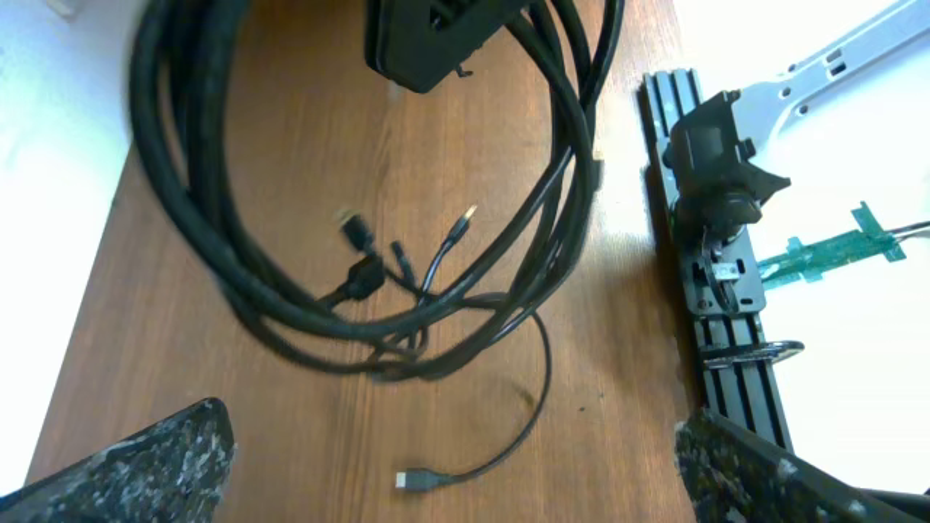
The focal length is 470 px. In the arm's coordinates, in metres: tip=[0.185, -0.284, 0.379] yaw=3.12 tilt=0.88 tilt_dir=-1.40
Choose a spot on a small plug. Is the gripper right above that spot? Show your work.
Small plug: at (417, 480)
Where the gripper would land: (554, 457)
Offset right in the image ≈ -0.131 m
Offset up in the image ≈ -0.021 m
Image right, in the arm's axes = (cos(yaw), sin(yaw)) = (cos(3.12), sin(3.12)) = (-1.000, 0.022)
Image up, in the arm's axes = (-sin(yaw), cos(yaw)) = (-0.022, -1.000)
Move = offset right × image right + offset up × image up = -0.131 × (-1.000, 0.022) + (-0.021) × (-0.022, -1.000) = (0.131, 0.018) m
New position = tip + move = (0.185, -0.284) + (0.131, 0.018) = (0.316, -0.266) m
Distance to move = √(0.131² + 0.018²) = 0.132 m
Lined up (within 0.02 m)? 0.132 ≥ 0.02, so no
